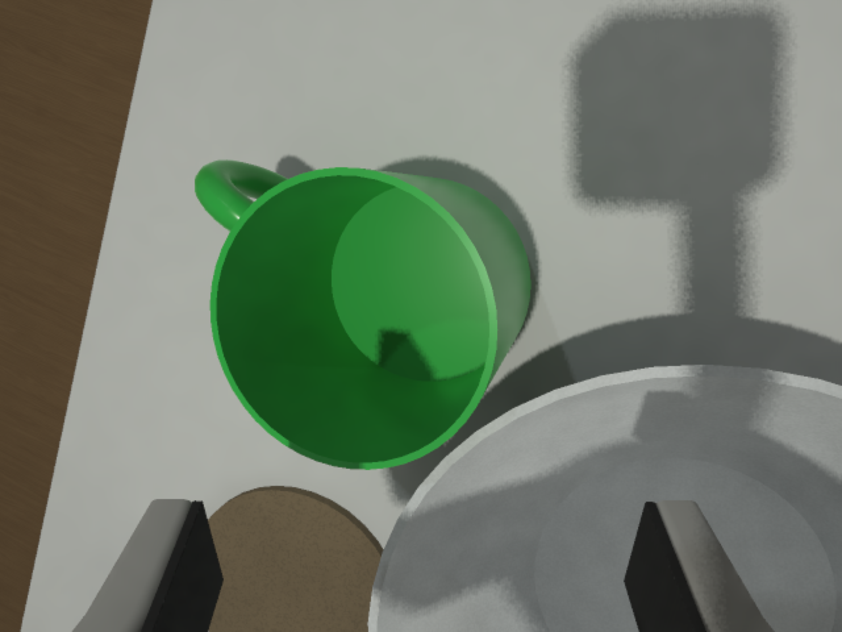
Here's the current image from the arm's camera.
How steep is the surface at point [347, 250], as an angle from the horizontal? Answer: 0 deg
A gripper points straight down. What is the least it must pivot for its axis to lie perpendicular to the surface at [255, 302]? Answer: 90 deg
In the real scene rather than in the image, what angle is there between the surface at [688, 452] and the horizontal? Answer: 46 deg
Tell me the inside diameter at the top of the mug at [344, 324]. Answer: 7 centimetres
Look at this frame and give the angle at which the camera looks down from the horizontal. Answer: 71 deg
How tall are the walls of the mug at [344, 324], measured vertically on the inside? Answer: 7 centimetres
